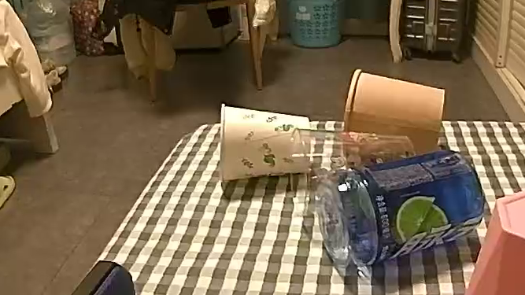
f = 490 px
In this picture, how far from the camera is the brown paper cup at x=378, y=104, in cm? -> It's 43.8 cm away.
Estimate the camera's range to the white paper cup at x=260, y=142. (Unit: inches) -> Its depth is about 16.6 in.
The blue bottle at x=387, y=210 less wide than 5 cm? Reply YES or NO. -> NO
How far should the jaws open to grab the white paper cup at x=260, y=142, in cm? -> I'd put it at 7.5 cm.
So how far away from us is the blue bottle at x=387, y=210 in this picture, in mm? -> About 315 mm.
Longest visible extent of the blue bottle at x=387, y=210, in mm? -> Around 120 mm, longest side.
